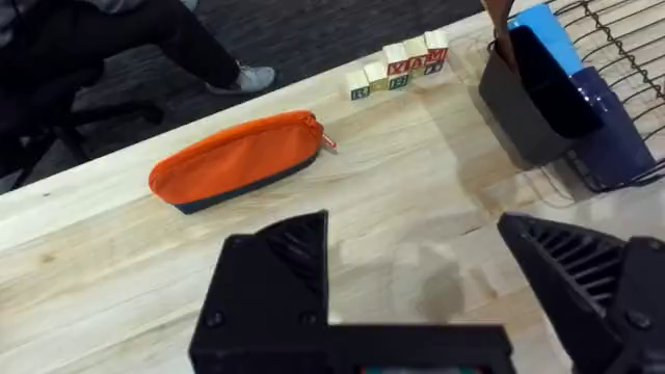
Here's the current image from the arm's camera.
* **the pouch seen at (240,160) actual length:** 9.2 inches
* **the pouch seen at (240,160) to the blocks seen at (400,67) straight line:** 10.4 inches
